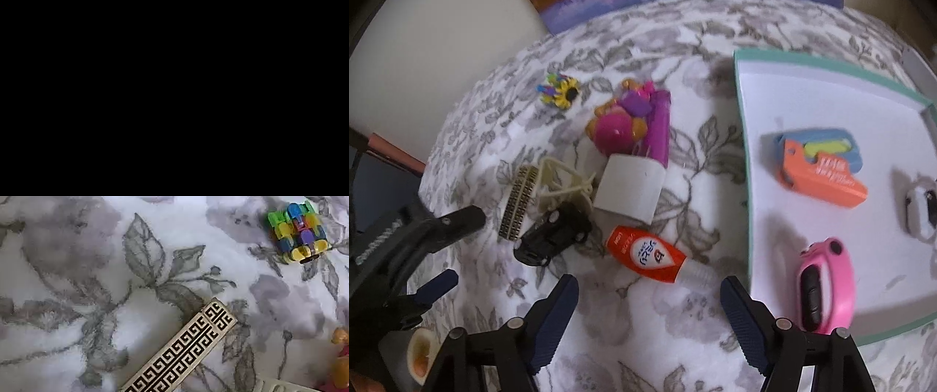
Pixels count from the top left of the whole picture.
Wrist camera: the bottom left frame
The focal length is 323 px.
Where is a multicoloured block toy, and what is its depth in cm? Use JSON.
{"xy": [298, 230], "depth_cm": 19.2}
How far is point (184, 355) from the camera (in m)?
0.169
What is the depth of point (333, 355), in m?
0.209
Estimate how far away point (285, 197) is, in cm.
24.0
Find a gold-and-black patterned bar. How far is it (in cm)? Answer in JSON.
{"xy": [175, 358], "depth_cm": 16.7}
